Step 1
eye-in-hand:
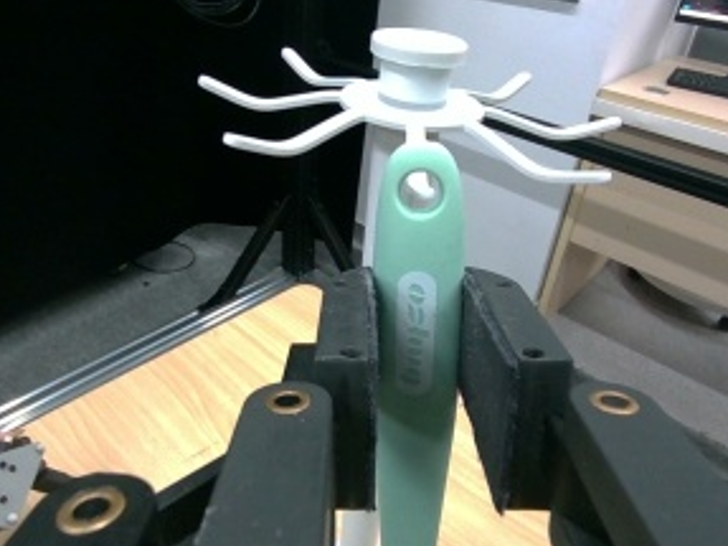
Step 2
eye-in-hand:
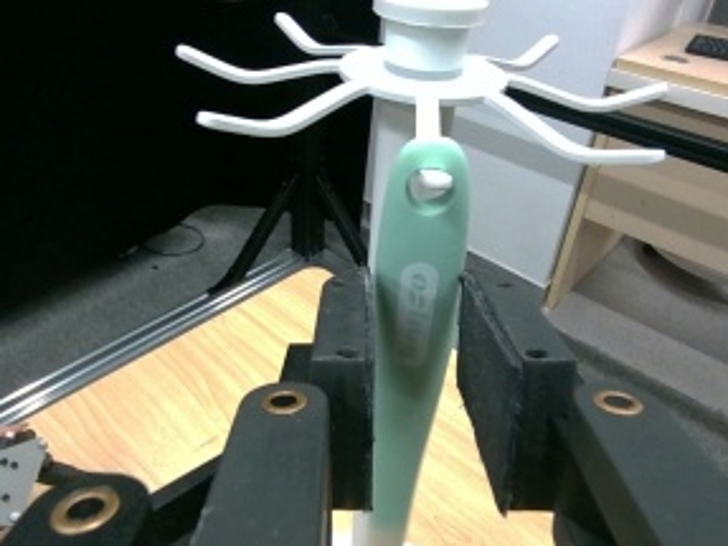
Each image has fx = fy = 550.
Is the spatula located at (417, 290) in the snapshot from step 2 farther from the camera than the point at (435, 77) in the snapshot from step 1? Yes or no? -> no
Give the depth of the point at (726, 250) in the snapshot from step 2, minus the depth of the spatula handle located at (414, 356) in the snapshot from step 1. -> 114.8cm
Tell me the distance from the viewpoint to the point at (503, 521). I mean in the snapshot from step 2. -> 48.0cm
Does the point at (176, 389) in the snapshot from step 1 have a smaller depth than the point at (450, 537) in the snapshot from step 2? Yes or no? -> no
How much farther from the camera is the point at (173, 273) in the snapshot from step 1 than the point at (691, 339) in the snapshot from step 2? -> 25.6cm
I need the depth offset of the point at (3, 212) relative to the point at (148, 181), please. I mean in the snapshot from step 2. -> -28.9cm
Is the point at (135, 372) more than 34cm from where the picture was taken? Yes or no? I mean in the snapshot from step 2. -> yes
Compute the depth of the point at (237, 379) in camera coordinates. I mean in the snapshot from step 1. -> 62.7cm
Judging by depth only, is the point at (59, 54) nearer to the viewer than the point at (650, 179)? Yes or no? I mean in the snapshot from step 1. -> no
